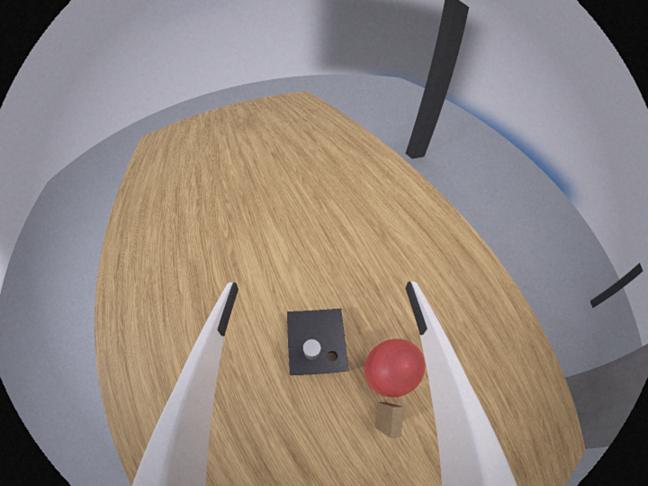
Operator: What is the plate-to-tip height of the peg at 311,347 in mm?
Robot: 43
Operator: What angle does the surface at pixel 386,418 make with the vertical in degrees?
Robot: 0
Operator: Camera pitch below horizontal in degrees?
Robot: 55
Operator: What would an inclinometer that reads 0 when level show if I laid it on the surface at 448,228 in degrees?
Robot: 0
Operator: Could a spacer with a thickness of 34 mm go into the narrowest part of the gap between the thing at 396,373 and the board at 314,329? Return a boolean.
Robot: False
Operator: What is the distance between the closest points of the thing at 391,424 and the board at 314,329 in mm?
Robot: 55
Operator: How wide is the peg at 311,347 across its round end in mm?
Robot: 16
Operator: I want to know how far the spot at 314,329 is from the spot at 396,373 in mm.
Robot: 105
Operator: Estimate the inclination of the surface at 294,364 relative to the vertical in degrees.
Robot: 90
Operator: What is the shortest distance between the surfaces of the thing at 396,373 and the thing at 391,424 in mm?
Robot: 8
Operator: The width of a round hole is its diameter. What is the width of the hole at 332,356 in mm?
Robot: 12
